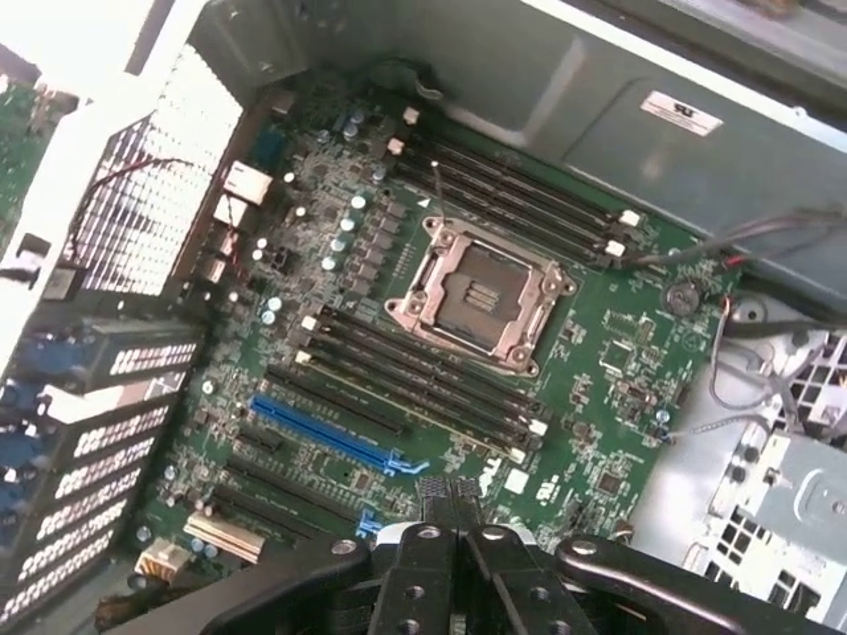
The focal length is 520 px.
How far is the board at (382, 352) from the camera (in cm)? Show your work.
Real span ≈ 28.6 cm
Edges: (224, 301), (662, 443)
Span in pixels = √((662 - 224)² + (443 - 301)²) = 460 px
Depth = focal length · real span / span in pixels = 520 · 28.6 / 460 = 32.3 cm
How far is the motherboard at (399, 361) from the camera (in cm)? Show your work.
Real span ≈ 28.6 cm
Edges: (216, 308), (667, 440)
Span in pixels = √((667 - 216)² + (440 - 308)²) = 470 px
Depth = focal length · real span / span in pixels = 520 · 28.6 / 470 = 31.6 cm
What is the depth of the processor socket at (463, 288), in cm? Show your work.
Real span ≈ 8.3 cm
Edges: (418, 268), (543, 325)
Span in pixels = √((543 - 418)² + (325 - 268)²) = 137 px
Depth = focal length · real span / span in pixels = 520 · 8.3 / 137 = 31.5 cm
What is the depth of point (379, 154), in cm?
31.7
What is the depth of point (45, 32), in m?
0.33
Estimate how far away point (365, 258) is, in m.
0.32
